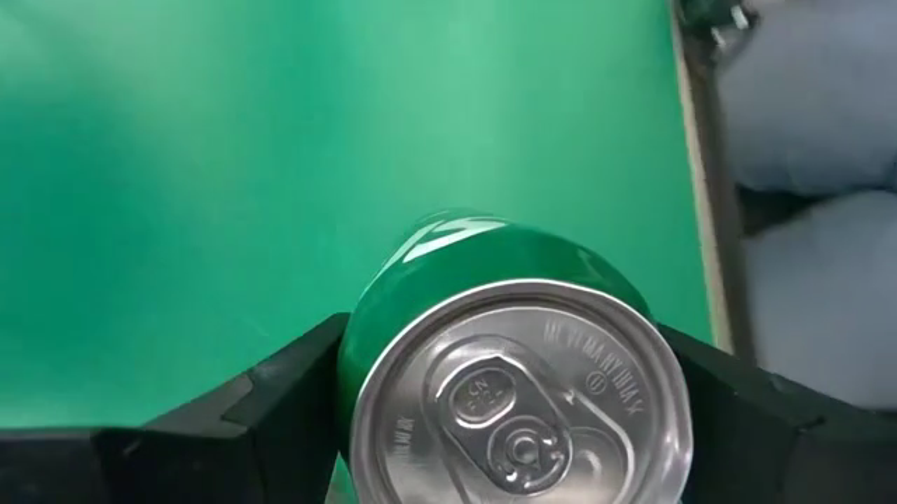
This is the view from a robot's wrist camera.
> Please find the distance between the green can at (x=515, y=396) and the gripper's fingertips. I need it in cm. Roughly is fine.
4
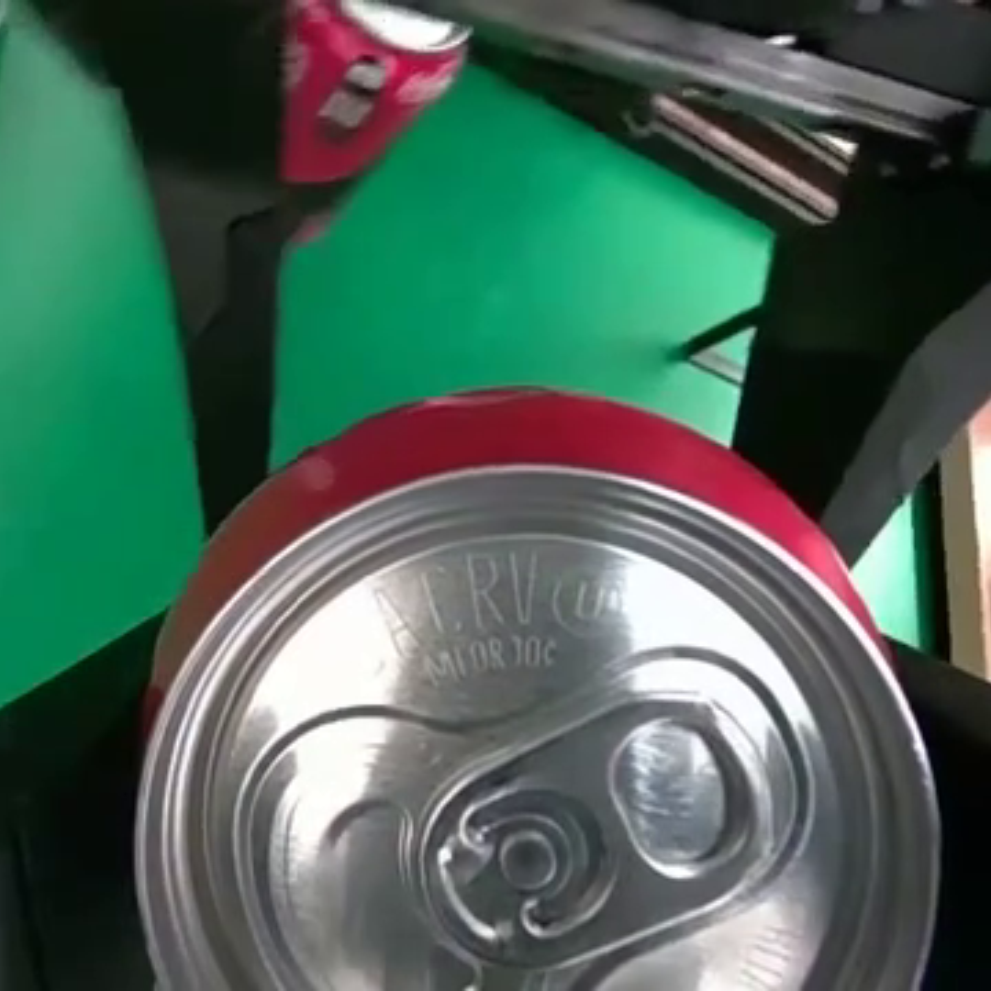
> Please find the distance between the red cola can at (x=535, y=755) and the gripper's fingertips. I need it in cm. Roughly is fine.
4
